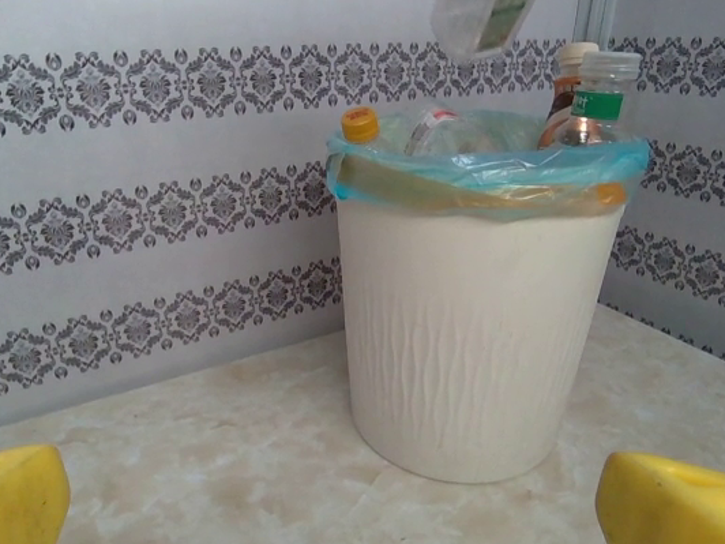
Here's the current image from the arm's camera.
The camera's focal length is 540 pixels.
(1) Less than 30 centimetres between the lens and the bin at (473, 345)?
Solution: nope
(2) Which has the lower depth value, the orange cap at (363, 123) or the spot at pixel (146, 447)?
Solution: orange cap at (363, 123)
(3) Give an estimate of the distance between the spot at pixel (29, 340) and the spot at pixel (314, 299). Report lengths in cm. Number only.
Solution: 34.7
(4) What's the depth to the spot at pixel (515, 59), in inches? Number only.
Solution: 30.9
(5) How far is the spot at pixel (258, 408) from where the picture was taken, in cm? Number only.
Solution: 59.6
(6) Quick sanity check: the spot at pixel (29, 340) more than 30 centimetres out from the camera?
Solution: yep
